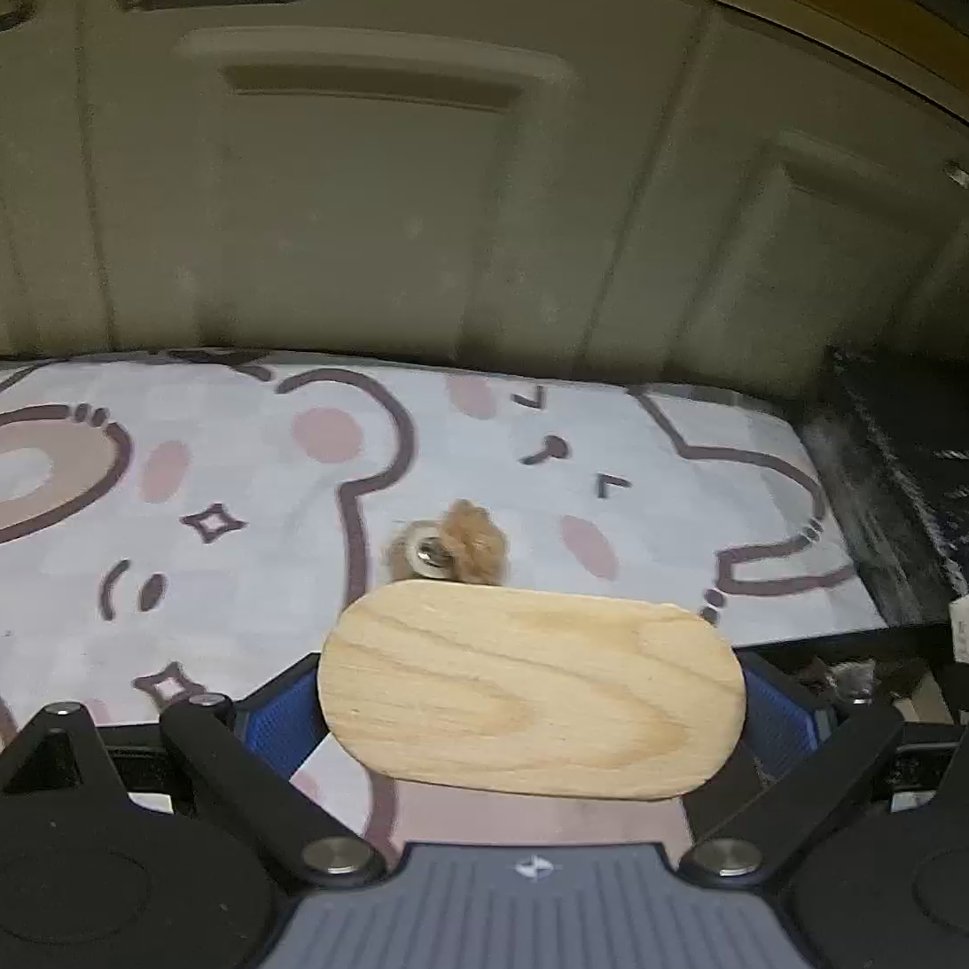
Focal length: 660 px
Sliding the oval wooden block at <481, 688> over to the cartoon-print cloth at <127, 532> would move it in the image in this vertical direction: up.
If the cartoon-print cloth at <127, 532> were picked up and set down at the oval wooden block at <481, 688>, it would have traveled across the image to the right.
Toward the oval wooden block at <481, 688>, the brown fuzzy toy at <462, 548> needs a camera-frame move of 2.5cm to the right, 1.4cm down and 20.5cm back.
